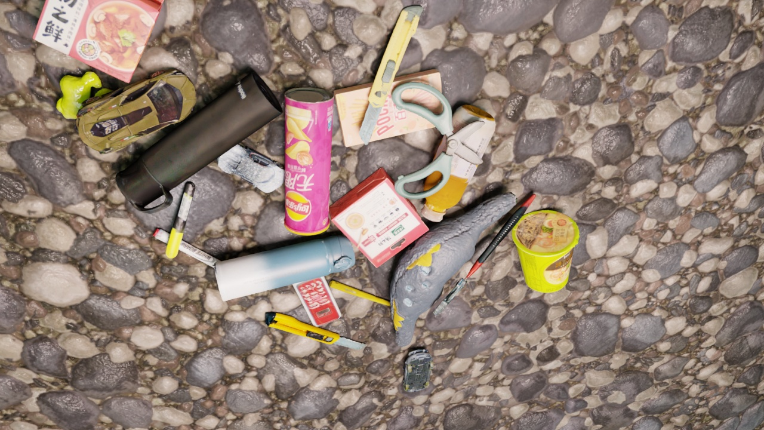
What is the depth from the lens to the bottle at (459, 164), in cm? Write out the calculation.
Edges: (479, 108), (427, 219)
Actual size across the line of sight: about 19.5 cm
Size in the image = sqrt((479 - 427)^2 + (219 - 108)^2) = 123 px
Focal length: about 550 px
Distance from the camera = focal length * actual size / size in the image = 550 * 19.5 / 123 = 87.2 cm
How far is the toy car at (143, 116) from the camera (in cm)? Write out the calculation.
Edges: (78, 134), (195, 90)
Actual size across the line of sight: about 16.3 cm
Size in the image = sqrt((195 - 78)^2 + (134 - 90)^2) = 125 px
Distance from the camera = focal length * actual size / size in the image = 550 * 16.3 / 125 = 71.7 cm
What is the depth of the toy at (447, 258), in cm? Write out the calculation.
Edges: (511, 192), (396, 343)
Actual size across the line of sight: about 32.8 cm
Size in the image = sqrt((511 - 396)^2 + (343 - 192)^2) = 190 px
Distance from the camera = focal length * actual size / size in the image = 550 * 32.8 / 190 = 94.9 cm
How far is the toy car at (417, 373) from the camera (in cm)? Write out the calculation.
Edges: (419, 348), (415, 392)
Actual size across the line of sight: about 8.9 cm
Size in the image = sqrt((419 - 415)^2 + (392 - 348)^2) = 44 px
Distance from the camera = focal length * actual size / size in the image = 550 * 8.9 / 44 = 111.2 cm
